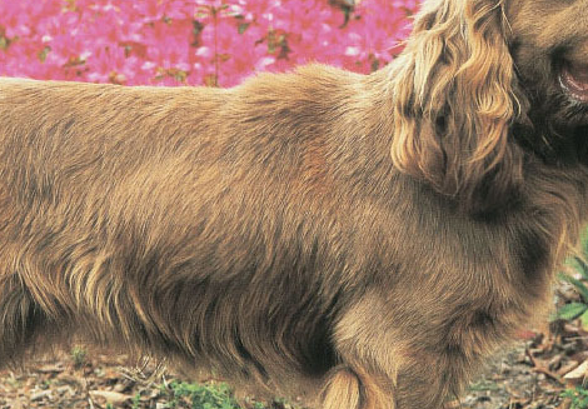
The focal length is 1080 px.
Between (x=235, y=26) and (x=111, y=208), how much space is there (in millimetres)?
1613

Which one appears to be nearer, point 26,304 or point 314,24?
point 26,304

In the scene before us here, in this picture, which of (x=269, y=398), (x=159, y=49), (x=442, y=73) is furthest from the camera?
(x=159, y=49)

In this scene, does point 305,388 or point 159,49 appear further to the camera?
point 159,49

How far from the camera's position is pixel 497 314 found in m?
3.08

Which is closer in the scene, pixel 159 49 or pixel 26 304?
pixel 26 304

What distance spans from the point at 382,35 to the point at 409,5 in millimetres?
208

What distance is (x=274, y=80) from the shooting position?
3324mm

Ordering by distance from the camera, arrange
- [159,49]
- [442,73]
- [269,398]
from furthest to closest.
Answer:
[159,49] → [269,398] → [442,73]

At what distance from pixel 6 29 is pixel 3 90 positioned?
1.44 metres

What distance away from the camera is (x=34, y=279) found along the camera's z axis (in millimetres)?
3067

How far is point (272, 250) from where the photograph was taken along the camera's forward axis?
10.2ft

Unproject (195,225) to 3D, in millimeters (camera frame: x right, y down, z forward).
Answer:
(-281, 61, 3093)

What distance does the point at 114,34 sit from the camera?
435 cm

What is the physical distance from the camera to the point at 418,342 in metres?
3.02

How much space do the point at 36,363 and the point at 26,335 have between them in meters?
1.27

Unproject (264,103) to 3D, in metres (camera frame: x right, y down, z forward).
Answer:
(-0.09, -0.30, 3.24)

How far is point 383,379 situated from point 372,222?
440 millimetres

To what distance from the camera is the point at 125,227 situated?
309 cm

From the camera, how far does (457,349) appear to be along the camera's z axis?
3078mm

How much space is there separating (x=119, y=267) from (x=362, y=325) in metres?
0.71

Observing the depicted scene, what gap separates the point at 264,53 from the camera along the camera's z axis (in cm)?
432

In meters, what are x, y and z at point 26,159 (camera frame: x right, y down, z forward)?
(-0.77, -0.13, 3.10)
